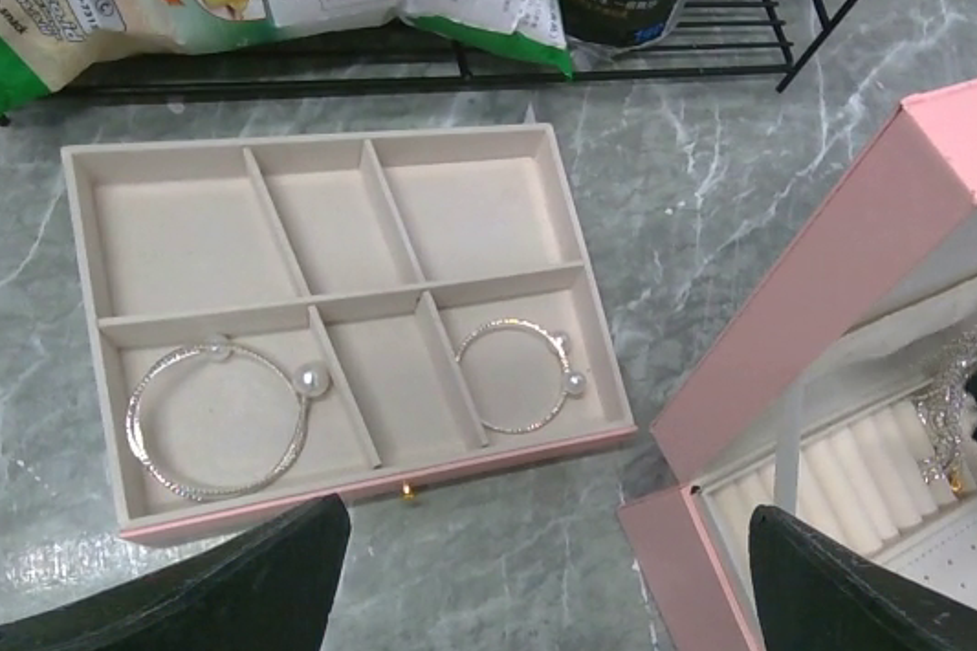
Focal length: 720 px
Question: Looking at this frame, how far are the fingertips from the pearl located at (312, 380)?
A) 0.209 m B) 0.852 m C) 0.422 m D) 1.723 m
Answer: A

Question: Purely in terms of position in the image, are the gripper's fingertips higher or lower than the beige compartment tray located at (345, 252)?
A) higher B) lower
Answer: B

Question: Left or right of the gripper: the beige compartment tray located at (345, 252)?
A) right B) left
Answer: B

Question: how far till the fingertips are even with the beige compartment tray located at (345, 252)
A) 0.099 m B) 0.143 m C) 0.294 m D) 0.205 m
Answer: D

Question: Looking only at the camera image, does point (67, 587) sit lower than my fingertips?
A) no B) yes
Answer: B

